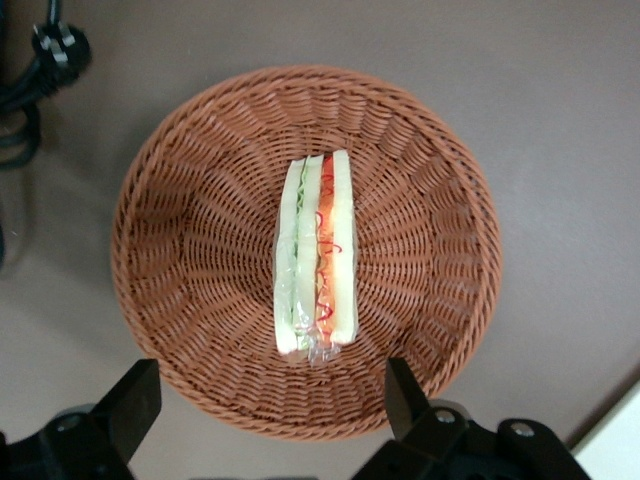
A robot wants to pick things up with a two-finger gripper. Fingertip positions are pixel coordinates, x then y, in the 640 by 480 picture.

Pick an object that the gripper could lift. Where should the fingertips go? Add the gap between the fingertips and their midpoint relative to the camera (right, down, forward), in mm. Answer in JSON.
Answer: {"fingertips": [[252, 277], [374, 270]], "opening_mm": 78, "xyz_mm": [-6, 18, 247]}

